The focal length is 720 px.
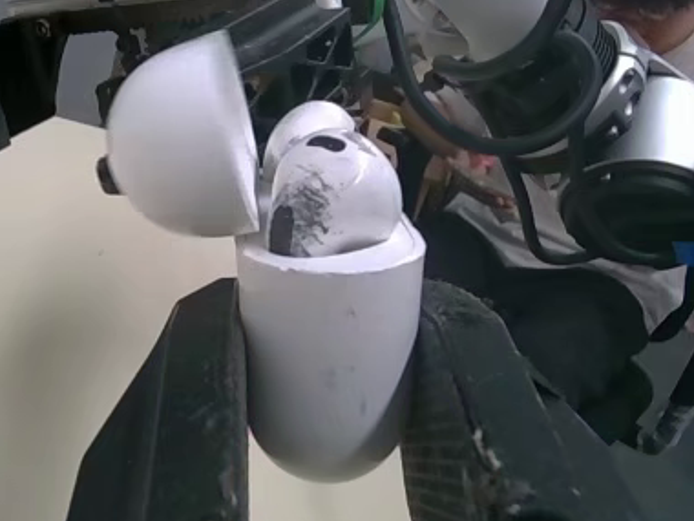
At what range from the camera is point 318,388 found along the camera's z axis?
0.076 meters

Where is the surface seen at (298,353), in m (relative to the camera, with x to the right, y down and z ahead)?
(-0.005, 0.010, 0.075)

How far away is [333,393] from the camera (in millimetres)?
76

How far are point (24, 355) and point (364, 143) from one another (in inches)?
9.76

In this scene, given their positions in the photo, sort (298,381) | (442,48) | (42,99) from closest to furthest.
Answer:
(298,381) < (42,99) < (442,48)

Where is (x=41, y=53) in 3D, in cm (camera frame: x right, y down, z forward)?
(-7.3, -5.0, 16.4)

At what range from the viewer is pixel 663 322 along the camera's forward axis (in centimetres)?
105.2

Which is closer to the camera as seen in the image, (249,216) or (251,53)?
(249,216)

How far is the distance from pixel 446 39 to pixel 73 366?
20.0 centimetres

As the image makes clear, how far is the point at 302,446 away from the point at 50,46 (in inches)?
5.19

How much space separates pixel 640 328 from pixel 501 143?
837 millimetres

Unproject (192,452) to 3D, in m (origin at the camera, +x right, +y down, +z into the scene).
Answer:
(-0.014, 0.017, 0.062)

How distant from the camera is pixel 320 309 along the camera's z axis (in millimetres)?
73

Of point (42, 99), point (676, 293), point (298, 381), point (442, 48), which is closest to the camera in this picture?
point (298, 381)

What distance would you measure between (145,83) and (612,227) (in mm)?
282

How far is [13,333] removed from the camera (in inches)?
11.49

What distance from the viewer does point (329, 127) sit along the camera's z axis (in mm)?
83

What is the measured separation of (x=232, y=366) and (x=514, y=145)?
0.790 ft

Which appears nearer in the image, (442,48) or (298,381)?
(298,381)

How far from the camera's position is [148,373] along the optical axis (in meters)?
0.071

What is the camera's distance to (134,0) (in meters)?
0.160

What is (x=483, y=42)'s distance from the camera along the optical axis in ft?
0.910
